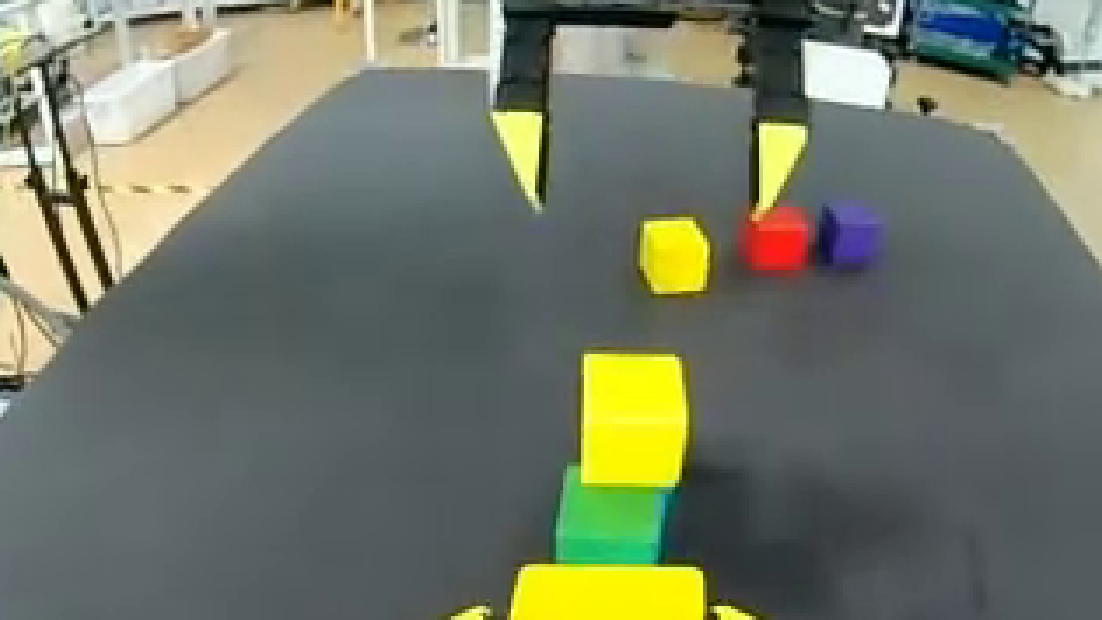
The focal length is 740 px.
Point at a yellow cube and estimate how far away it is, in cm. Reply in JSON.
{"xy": [631, 390], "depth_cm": 22.3}
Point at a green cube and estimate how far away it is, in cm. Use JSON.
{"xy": [610, 523], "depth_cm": 21.9}
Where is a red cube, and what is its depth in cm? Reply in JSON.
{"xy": [781, 236], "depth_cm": 43.2}
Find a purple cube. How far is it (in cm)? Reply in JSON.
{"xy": [851, 232], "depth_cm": 44.1}
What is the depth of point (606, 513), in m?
0.223
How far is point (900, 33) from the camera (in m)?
3.611
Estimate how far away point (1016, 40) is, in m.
3.627
